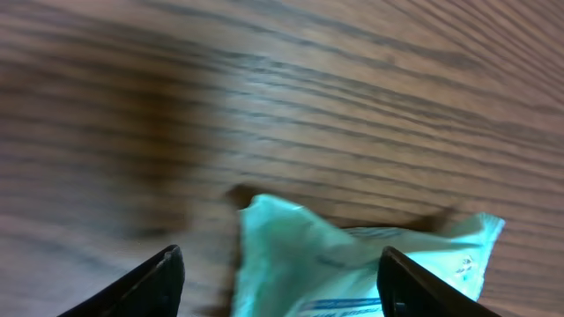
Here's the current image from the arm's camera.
Query: Is the point at (395, 202) farther from the camera than the point at (171, 121)? Reply YES or NO.
Result: YES
Query: At what distance from the camera does the point at (49, 162) appear? Round it. Say it as you would aloud.
Result: nine centimetres
Query: Estimate depth: the point at (41, 19). Round it. Say it as you would aloud.
Result: nine centimetres
Query: Work out how far the point at (83, 91) is from the camera's viewpoint. Round it. Say it as you would aloud.
Result: nine centimetres
Query: Please give distance of the point at (122, 165) from the point at (171, 121). Round it. Say it as you would aloud.
Result: two centimetres
